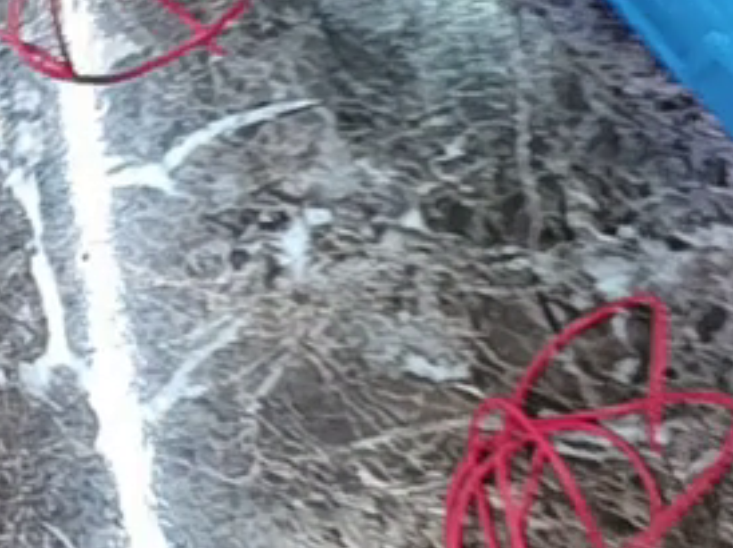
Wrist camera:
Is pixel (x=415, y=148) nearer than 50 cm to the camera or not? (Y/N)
Y
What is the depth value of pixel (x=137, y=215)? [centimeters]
It's about 24.1 cm away.
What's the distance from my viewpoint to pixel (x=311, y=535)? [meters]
Somewhere near 0.223 m.
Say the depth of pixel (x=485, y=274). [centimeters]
Its depth is about 22.7 cm.
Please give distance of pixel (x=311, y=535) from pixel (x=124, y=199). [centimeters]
roughly 10.1 cm
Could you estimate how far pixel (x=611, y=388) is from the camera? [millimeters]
Around 218 mm.
